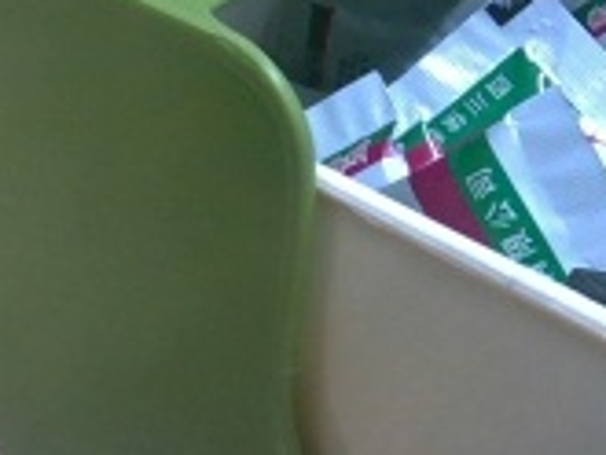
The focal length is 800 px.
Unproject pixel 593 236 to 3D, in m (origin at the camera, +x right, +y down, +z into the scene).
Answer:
(0.042, 0.002, 0.131)

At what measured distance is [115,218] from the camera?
0.105 meters

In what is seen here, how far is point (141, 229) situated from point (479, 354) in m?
0.046

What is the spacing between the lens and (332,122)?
0.468ft

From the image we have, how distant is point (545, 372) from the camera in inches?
2.89

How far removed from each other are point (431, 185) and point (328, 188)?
0.058 m

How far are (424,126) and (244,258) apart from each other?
0.059 m

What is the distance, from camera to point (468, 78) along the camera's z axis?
0.485 feet

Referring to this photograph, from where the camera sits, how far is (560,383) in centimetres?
7.3

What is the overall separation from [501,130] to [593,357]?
80mm

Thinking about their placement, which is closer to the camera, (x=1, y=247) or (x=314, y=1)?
(x=1, y=247)

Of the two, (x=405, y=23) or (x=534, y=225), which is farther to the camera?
(x=405, y=23)

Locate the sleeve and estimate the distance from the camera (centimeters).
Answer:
(78, 210), 10.9 centimeters

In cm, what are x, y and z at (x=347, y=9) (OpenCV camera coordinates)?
(1.0, -5.5, 21.2)

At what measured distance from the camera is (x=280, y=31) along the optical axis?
0.221 m

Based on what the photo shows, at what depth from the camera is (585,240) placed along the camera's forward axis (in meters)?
0.131

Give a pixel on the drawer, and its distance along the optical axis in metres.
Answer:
(482, 449), 0.082 metres

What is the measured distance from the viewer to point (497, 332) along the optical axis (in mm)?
74

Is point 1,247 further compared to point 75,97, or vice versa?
point 1,247
